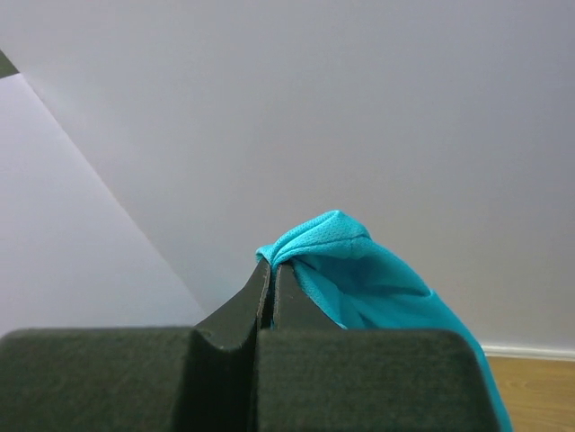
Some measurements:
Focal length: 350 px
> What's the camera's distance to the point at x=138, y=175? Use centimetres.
91.1cm
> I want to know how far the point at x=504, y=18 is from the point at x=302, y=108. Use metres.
0.308m
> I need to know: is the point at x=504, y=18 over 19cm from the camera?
yes
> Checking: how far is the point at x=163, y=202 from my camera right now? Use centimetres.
93.6cm
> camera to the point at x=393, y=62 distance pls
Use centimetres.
50.3cm
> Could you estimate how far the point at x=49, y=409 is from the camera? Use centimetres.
2.9cm
